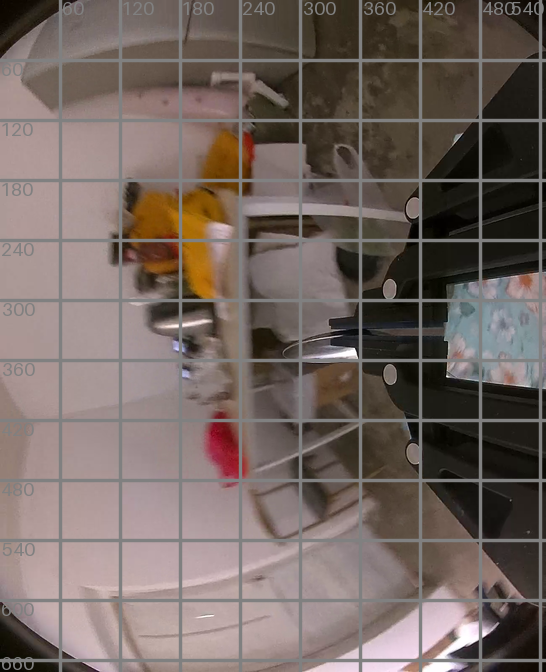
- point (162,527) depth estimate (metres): 1.140
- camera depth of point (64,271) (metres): 1.315
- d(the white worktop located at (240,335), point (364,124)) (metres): 1.041
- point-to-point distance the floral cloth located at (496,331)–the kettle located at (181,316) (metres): 0.770
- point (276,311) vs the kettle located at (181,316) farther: point (276,311)
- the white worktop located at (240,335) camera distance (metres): 0.664
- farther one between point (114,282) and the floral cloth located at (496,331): point (114,282)
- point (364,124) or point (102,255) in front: point (364,124)
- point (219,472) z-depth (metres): 1.549
